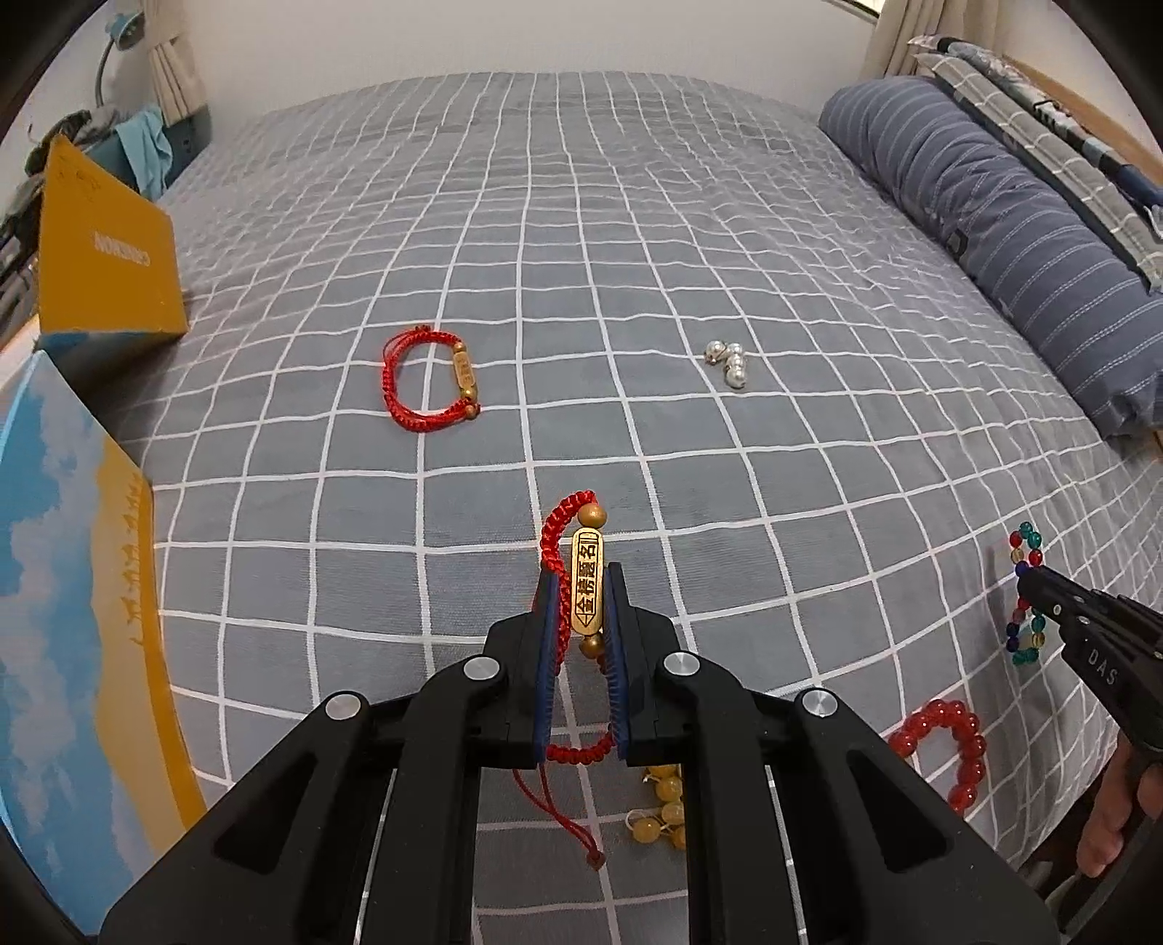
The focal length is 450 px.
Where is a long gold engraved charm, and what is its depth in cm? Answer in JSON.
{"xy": [587, 549], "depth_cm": 11.9}
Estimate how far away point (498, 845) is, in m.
0.115
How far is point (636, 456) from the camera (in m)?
0.200
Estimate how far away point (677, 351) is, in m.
0.246
